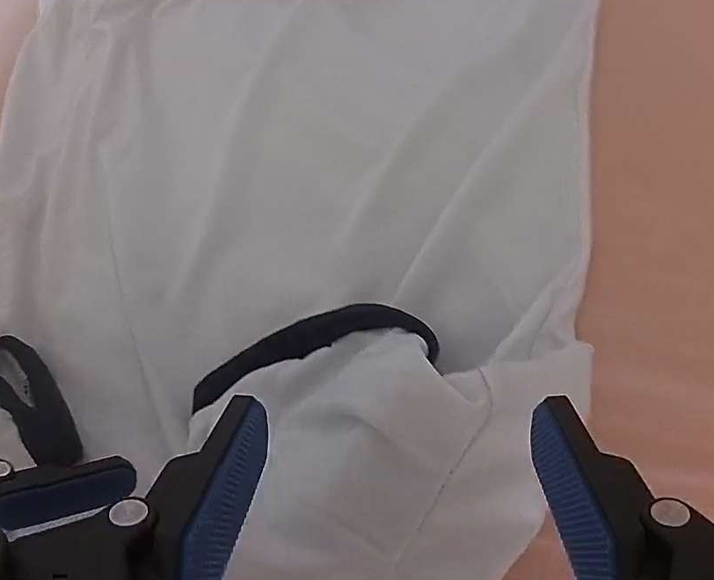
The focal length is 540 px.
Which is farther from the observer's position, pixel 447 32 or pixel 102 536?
pixel 447 32

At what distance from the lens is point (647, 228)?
0.193m

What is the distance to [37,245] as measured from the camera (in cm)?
24.7

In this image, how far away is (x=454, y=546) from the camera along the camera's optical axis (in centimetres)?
14.5

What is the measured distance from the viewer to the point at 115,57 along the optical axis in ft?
0.906

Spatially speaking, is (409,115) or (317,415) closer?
(317,415)

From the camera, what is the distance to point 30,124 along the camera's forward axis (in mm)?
277

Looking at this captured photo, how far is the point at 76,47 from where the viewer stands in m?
0.290

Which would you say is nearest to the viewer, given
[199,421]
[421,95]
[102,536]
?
[102,536]

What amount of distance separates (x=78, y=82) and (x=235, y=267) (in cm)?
17.5

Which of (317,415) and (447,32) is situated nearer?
(317,415)

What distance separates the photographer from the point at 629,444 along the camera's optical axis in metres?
0.171

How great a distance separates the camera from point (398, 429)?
5.95 inches

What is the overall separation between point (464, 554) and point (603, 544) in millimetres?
86

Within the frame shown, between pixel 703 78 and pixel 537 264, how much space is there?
137 mm

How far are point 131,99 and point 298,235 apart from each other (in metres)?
0.136

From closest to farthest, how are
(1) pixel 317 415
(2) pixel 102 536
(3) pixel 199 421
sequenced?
(2) pixel 102 536 < (1) pixel 317 415 < (3) pixel 199 421

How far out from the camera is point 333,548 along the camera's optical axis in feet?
0.446

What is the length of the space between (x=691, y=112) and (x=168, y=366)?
0.256m

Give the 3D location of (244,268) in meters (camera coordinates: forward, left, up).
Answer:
(0.220, 0.046, 0.009)

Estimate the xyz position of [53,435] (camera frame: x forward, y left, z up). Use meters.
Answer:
(0.203, 0.132, -0.063)

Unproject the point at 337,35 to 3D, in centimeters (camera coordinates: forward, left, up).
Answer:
(24.9, 1.2, 12.6)

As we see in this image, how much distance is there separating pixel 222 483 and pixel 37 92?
311 mm
